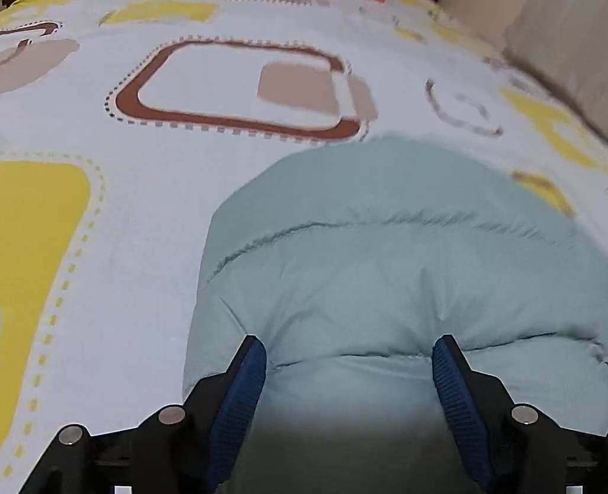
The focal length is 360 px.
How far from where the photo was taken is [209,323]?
12.7 cm

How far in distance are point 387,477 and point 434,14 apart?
1536mm

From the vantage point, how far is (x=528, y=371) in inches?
4.18

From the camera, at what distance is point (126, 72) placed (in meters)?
0.325

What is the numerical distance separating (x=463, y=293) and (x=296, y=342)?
0.196 ft

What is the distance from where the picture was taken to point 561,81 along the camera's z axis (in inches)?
27.27

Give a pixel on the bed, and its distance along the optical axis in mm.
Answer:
(54, 138), 236 mm

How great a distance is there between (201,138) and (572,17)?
0.968 meters

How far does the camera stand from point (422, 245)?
12.8cm

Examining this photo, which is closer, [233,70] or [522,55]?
[233,70]

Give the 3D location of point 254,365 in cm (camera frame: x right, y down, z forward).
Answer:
(-1.5, 3.3, 9.9)

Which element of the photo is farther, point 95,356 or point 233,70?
point 233,70

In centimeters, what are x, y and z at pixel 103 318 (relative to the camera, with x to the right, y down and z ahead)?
(-10.1, 3.4, 15.9)

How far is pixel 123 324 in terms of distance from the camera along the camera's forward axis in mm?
160

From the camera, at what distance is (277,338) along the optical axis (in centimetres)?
11.8

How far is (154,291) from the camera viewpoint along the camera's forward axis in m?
0.177

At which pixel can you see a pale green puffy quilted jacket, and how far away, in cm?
(398, 263), 12.3 cm

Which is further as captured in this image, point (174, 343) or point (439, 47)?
point (439, 47)

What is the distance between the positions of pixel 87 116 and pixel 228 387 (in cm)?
28.9
